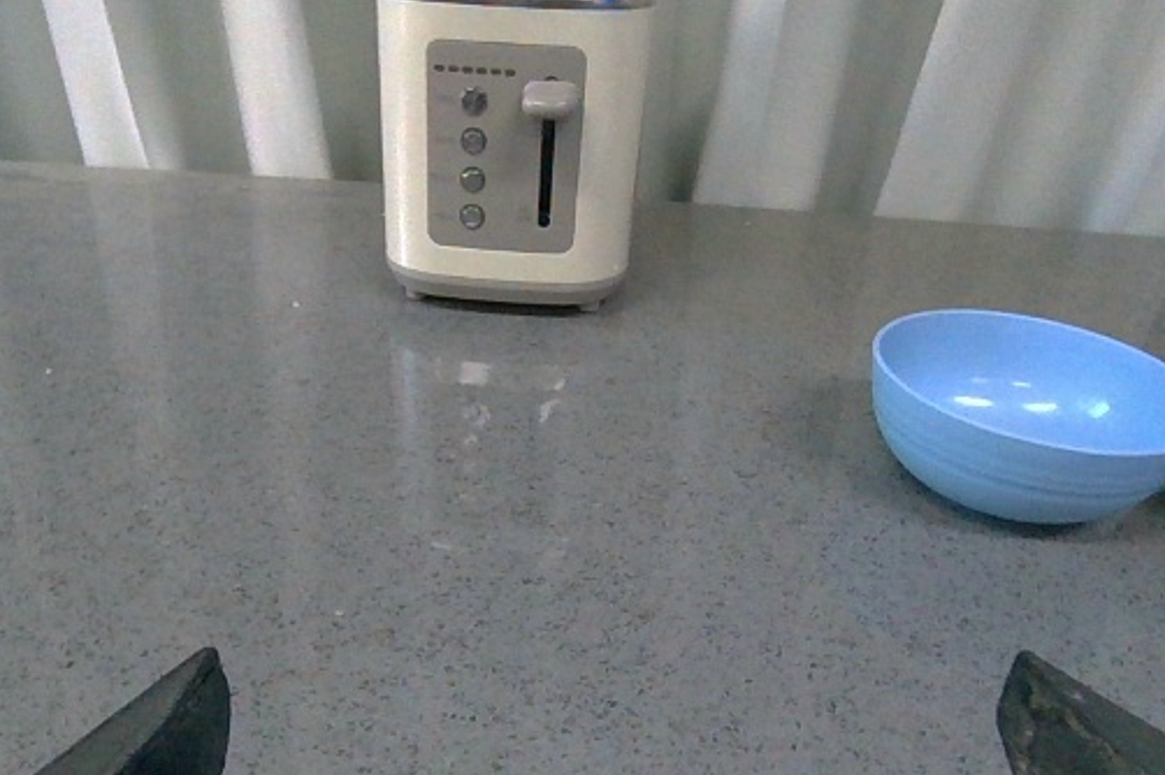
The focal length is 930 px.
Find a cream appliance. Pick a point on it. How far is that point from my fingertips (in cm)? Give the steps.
Where the fingertips would meet: pixel (600, 684), depth ~ 10.2 cm
Cream appliance: pixel (511, 52), depth ~ 47.9 cm
Ahead = object depth - fingertip depth = 47.9 - 10.2 = 37.7 cm
Right of the fingertips ~ -1.3 cm
Down from the fingertips ~ -24.8 cm
Distance = sqrt(ahead**2 + right**2 + down**2) = sqrt(37.7**2 + (-1.3)**2 + (-24.8)**2) = 45.1 cm
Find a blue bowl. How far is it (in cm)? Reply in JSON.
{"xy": [1033, 388], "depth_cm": 44.8}
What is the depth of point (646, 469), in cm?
42.6
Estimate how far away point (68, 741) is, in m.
0.279
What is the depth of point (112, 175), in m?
0.849
